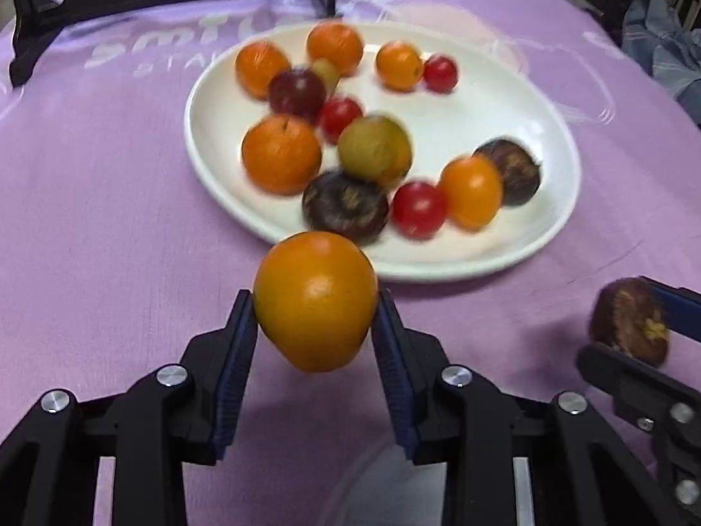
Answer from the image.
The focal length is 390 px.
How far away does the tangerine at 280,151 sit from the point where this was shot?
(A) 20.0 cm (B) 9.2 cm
(A)
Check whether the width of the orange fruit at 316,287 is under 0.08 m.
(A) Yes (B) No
(A)
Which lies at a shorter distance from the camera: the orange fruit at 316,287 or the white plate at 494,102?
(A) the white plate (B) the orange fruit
(B)
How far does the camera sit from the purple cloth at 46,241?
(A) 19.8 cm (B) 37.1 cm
(A)
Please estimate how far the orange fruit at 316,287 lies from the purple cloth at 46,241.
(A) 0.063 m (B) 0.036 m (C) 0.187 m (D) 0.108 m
(C)
